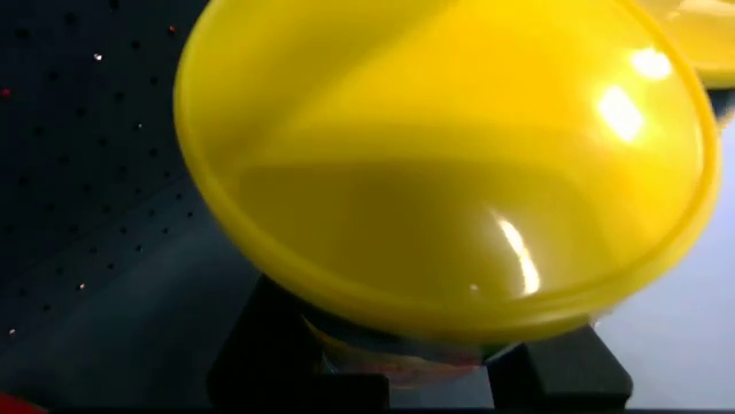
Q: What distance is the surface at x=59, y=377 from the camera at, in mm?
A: 270
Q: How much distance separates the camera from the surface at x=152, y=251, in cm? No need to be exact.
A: 34
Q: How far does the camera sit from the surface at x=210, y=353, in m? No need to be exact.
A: 0.27
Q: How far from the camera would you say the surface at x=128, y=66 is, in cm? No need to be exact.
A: 26
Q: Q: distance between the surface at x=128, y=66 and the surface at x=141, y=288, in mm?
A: 177
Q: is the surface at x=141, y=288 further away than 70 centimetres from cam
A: No.
